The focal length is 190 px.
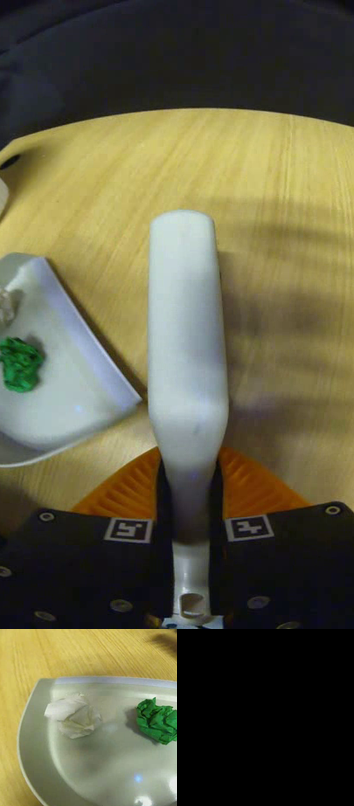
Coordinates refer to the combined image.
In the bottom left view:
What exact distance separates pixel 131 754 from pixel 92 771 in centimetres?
3.8

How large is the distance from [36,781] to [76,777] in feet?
0.134

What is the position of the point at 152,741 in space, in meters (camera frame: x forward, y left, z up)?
(0.153, -0.056, -0.023)

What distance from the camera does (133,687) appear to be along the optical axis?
0.164m

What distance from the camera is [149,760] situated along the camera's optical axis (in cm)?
14.6

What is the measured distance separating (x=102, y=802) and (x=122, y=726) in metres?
0.079

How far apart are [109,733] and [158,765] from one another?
0.056 m

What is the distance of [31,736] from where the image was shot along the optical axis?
0.488 feet

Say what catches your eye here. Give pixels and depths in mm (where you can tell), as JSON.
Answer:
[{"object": "white wad", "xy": [73, 715]}, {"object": "green wad", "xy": [160, 721], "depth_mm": 142}, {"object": "dustpan", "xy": [138, 777], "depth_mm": 142}]

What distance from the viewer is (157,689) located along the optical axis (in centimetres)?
16.0

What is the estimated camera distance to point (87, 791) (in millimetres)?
144

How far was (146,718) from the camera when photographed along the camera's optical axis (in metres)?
0.149

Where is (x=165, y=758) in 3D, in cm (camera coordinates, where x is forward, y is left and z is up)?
(14.4, -6.7, -4.0)

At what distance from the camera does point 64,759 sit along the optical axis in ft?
0.522

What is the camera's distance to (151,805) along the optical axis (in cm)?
12.6
